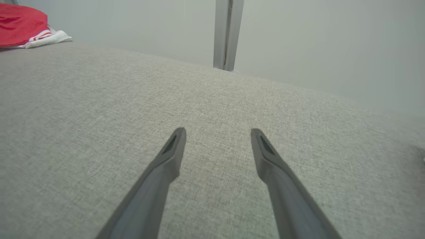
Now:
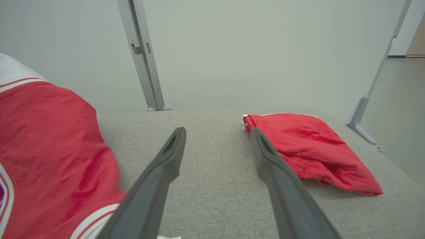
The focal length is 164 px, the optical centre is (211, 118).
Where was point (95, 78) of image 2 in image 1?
[163, 13]
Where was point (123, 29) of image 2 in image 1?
out of view
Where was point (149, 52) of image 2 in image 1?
out of view
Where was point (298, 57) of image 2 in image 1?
out of view
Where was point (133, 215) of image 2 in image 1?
on the gripper
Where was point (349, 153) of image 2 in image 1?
out of view
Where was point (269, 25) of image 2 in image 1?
out of view
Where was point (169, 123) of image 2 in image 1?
[268, 99]
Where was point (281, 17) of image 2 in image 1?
out of view
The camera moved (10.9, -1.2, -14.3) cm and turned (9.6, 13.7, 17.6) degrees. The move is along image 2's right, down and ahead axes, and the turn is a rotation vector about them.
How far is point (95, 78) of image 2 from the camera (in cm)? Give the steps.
Match in image 1: (163, 13)
Lens distortion: small
With the camera's turn undone = (163, 13) rotated by (-9.6, -13.7, -17.6) degrees = (95, 63)
Parallax in y = 63 − 78 = -15 px
Pixels from centre = 63 − 118 = -55 px
Depth = (focal length × move down − pixels from centre × move ahead) ÷ parallax = (164 × (-1.2) − (-55) × (-14.3)) ÷ (-15) = (-196.8 − 786.5) ÷ (-15) = -983.3 ÷ (-15) = 65.6 cm
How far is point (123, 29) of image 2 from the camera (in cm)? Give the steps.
Match in image 1: out of view, so can't triangulate
Estimated depth ≈ 57.2 cm
